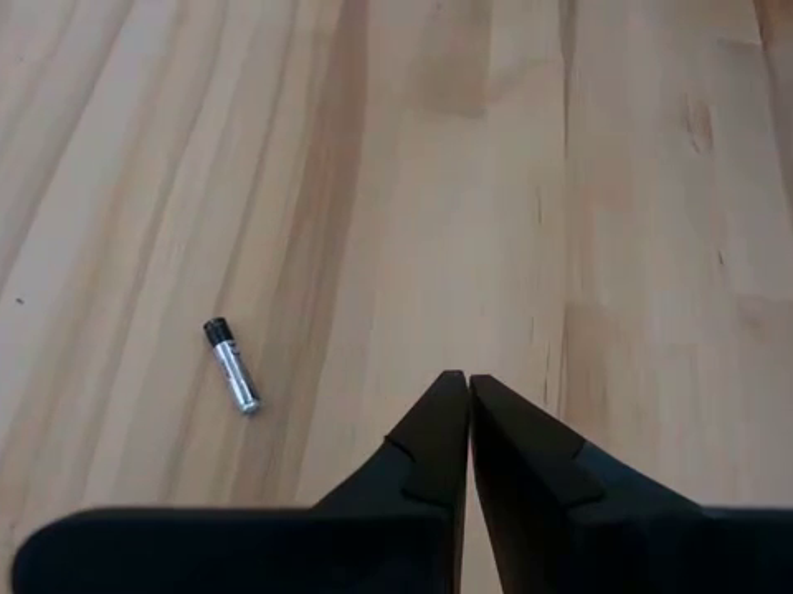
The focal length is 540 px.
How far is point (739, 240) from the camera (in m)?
0.29
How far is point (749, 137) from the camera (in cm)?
32.3
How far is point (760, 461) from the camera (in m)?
0.25
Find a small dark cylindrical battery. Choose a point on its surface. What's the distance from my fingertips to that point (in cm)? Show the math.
Where the fingertips would meet: pixel (464, 396), depth ≈ 11.0 cm
Small dark cylindrical battery: pixel (218, 332), depth ≈ 22.9 cm
Forward = object depth - fingertip depth = 22.9 - 11.0 = 11.9 cm
Right of the fingertips ≈ -9.4 cm
Down from the fingertips ≈ -0.6 cm
Distance = √(forward² + right² + down²) = √(11.9² + (-9.4)² + (-0.6)²) = 15.2 cm
